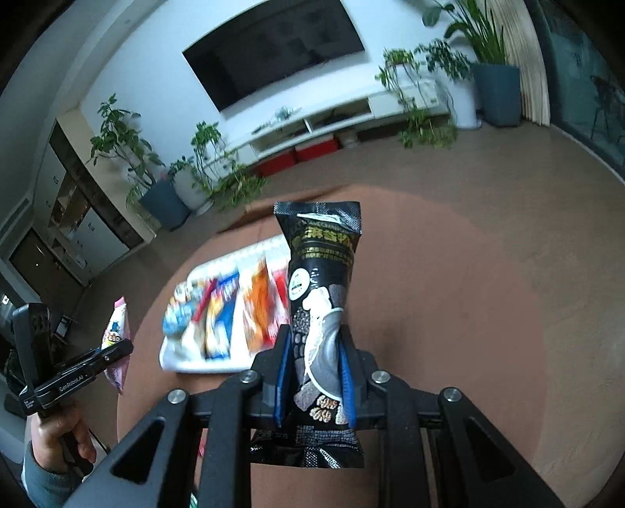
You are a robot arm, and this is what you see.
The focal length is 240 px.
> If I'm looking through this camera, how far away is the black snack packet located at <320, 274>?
Around 4.1 in.
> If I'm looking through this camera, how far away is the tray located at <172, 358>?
Around 10.9 in.
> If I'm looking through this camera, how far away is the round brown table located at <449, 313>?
Around 8.0 in.
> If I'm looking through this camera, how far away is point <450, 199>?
Around 37.6 in.
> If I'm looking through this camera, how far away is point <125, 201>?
Around 79.6 in.
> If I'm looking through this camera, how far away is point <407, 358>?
Around 7.7 in.
